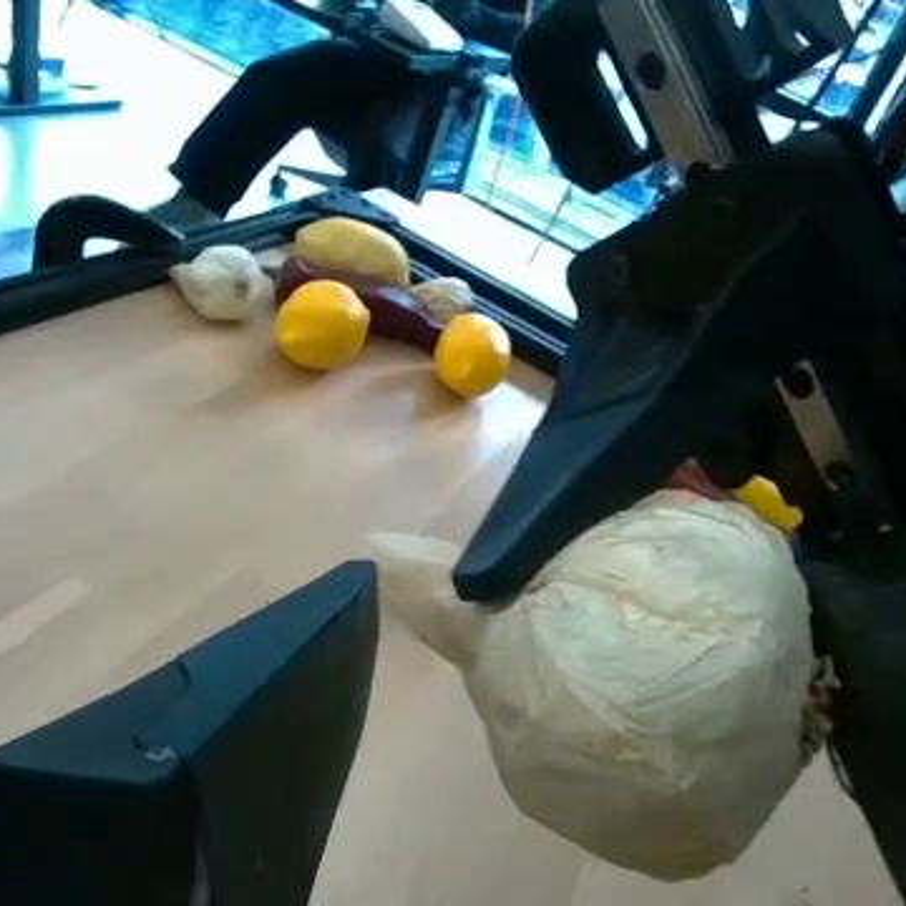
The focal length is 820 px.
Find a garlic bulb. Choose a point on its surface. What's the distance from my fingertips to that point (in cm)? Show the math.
Where the fingertips would meet: pixel (593, 604), depth ≈ 11.0 cm
Garlic bulb: pixel (643, 675), depth ≈ 8.6 cm
Ahead = object depth - fingertip depth = 8.6 - 11.0 = -2.4 cm
Right of the fingertips ≈ 0.3 cm
Down from the fingertips ≈ 0.4 cm
Straight-line distance = sqrt(ahead^2 + right^2 + down^2) = sqrt((-2.4)^2 + 0.3^2 + 0.4^2) = 2.5 cm
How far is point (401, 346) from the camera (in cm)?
57.2
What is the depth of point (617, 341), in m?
0.14
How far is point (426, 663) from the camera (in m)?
0.36
